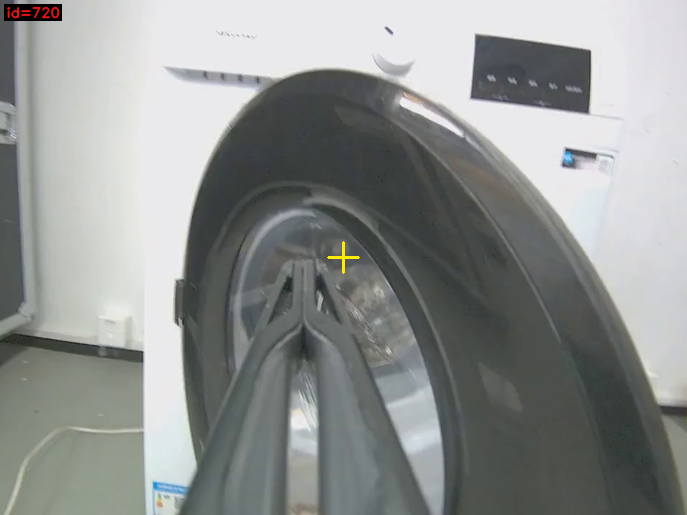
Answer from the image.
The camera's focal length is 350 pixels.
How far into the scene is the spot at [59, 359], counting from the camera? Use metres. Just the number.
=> 1.033
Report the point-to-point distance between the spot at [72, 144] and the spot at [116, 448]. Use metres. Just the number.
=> 0.828
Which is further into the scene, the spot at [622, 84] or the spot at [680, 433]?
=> spot at [680, 433]
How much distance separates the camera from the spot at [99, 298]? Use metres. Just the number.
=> 1.028
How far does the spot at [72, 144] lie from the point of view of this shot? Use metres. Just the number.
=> 0.917
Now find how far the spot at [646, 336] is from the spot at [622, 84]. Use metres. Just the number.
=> 1.003
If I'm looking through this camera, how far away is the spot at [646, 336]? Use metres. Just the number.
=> 1.116
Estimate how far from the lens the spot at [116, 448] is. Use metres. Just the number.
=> 0.749
